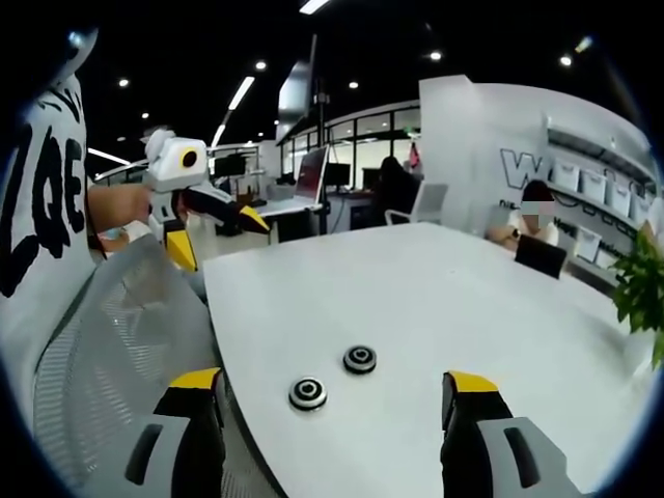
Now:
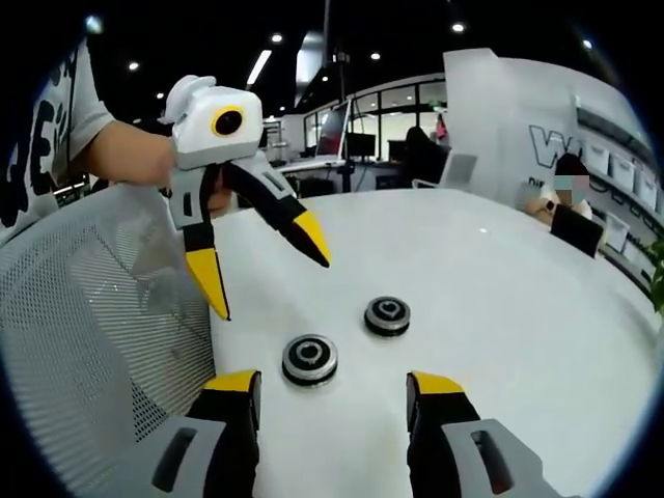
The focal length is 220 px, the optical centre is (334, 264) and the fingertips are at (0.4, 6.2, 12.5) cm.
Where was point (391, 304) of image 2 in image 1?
[362, 351]
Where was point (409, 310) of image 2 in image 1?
[375, 355]
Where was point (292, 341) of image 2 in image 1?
[295, 381]
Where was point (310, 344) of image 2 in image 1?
[308, 384]
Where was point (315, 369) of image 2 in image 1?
[312, 399]
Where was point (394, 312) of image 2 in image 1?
[365, 357]
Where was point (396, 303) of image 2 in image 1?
[366, 350]
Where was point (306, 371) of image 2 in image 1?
[306, 401]
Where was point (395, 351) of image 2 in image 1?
[367, 385]
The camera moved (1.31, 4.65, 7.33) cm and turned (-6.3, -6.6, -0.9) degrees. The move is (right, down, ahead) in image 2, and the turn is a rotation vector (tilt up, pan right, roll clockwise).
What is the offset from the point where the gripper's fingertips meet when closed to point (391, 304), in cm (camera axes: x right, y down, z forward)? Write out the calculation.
Match in image 1: (362, 351)
Lens distortion: too large to triangulate
Depth ≈ 20.1 cm
Right of the camera ≈ 5.4 cm
Down from the camera ≈ 3.8 cm
Offset = (right, down, depth) − fingertips = (5.4, 3.8, 20.1) − (0.4, 6.2, 12.5) = (5.0, -2.4, 7.6) cm
Is that point where the fingertips would close? no
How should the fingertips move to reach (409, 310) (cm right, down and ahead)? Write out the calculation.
Match in image 1: (375, 355)
Lens distortion: too large to triangulate
Depth ≈ 19.6 cm
Right of the camera ≈ 7.1 cm
Down from the camera ≈ 4.4 cm
Offset = (right, down, depth) − fingertips = (7.1, 4.4, 19.6) − (0.4, 6.2, 12.5) = (6.7, -1.8, 7.1) cm
Is that point where the fingertips would close? no
